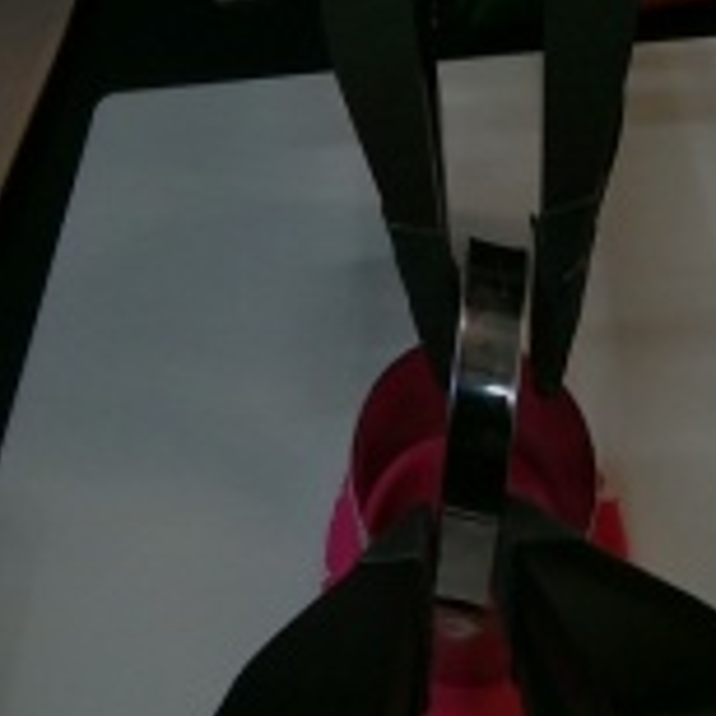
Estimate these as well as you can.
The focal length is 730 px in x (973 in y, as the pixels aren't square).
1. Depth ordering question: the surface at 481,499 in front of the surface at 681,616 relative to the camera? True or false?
false
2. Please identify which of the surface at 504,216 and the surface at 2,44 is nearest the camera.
The surface at 504,216, by the look of it.
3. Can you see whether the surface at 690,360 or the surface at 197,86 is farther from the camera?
I'd go with the surface at 197,86.
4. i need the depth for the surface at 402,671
The camera is 0.085 metres from the surface at 402,671.
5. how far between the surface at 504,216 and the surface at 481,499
Somewhere around 0.149 metres.
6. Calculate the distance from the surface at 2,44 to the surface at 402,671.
Just about 0.337 metres.
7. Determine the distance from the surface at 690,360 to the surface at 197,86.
I get 0.216 metres.
